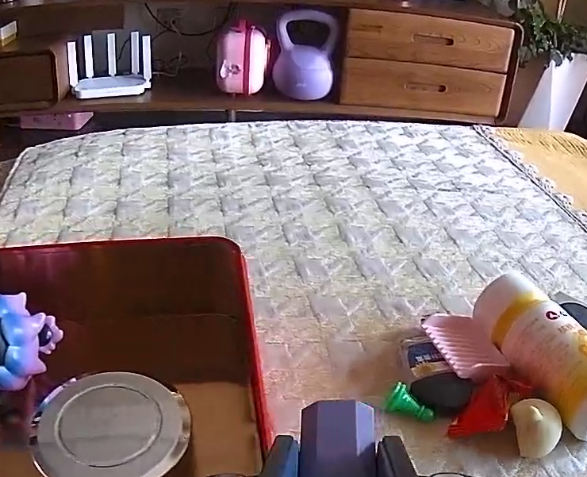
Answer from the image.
330 mm — is the spot at column 397, row 190 closer than that to the camera?
Nope.
Depth reading at the spot at column 463, row 371 in mm?
298 mm.
How much is the distance from the spot at column 463, row 371 to the spot at column 373, row 194 in mm?
241 mm.
Could you tell me how far apart the spot at column 73, row 141 and the spot at column 397, row 190 really are in mm?
314 mm.
which one closer to camera, the spot at column 377, row 28 or the spot at column 373, row 194?
The spot at column 373, row 194.
Compute the norm of the vector from the spot at column 454, row 84 to the spot at column 158, row 444. I need it in mm.
1633 mm.
